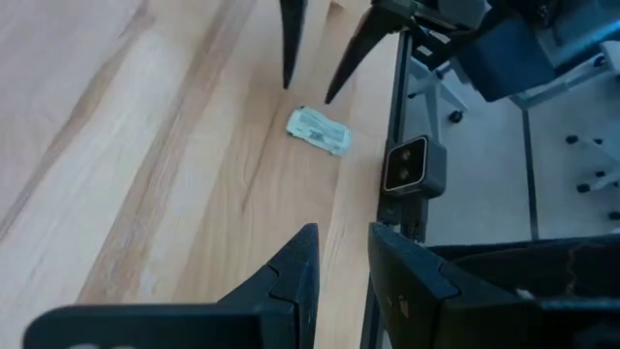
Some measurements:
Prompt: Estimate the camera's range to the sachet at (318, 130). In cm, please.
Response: 26.2 cm from the camera.

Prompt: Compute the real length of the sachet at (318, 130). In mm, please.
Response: It measures roughly 57 mm.

